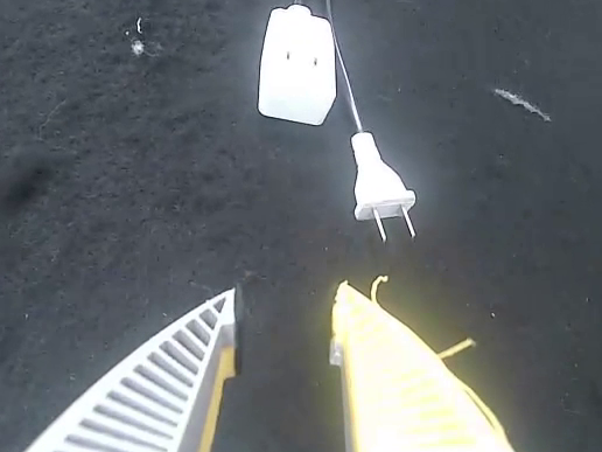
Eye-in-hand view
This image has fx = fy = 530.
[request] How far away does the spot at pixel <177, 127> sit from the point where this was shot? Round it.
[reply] Roughly 22 centimeters from the viewpoint.
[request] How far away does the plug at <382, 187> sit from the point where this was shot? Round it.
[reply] Roughly 22 centimeters from the viewpoint.
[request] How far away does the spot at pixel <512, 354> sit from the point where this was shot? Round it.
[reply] Roughly 21 centimeters from the viewpoint.
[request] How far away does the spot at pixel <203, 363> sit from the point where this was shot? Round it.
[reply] Roughly 10 centimeters from the viewpoint.
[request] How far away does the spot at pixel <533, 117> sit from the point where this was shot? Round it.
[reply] Roughly 28 centimeters from the viewpoint.
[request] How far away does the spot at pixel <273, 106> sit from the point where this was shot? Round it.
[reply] Roughly 23 centimeters from the viewpoint.
